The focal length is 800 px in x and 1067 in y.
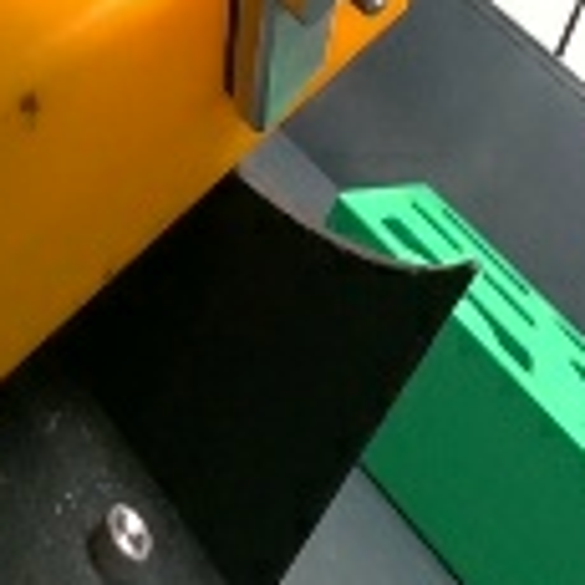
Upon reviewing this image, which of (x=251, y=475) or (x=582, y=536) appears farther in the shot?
(x=582, y=536)

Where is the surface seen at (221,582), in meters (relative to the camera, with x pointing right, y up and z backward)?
(-0.015, -0.043, -0.165)

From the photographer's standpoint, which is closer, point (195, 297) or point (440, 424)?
point (195, 297)

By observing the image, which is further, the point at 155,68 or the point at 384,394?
the point at 384,394

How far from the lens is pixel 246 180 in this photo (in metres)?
0.161

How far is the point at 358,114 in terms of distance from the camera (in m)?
0.586

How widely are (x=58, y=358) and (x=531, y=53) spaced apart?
0.476 m

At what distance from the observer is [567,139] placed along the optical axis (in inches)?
22.23

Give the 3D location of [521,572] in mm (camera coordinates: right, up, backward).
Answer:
(68, -63, -266)

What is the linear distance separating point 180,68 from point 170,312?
0.056 meters

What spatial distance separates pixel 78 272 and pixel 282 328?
48 millimetres

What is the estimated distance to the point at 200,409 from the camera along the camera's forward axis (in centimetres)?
16.6

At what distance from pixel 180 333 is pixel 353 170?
1.402 ft

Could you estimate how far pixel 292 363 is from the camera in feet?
0.521

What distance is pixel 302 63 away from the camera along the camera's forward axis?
137mm

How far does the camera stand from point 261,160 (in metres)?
0.487

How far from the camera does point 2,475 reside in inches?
5.43

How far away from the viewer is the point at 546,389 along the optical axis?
285 mm

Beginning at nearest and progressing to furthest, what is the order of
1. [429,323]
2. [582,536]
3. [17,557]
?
1. [17,557]
2. [429,323]
3. [582,536]

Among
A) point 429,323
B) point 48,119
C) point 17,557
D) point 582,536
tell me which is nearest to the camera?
point 48,119

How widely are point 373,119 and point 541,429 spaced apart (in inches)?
13.63

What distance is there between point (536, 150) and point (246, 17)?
480mm

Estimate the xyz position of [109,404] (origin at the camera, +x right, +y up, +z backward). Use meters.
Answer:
(-0.040, -0.018, -0.173)
